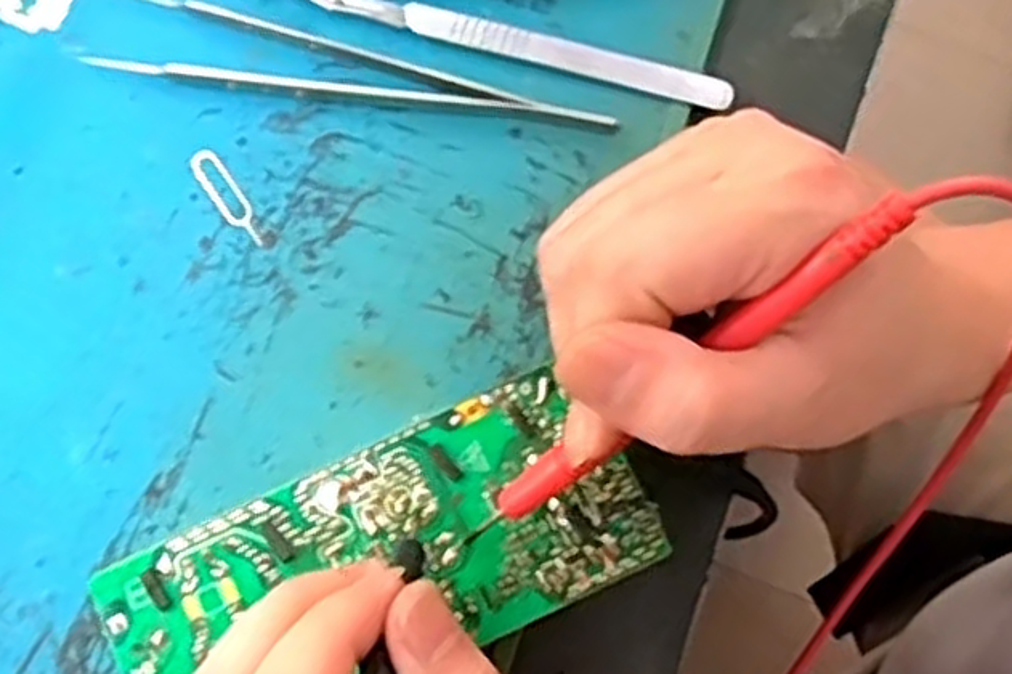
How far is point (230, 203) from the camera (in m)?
0.31
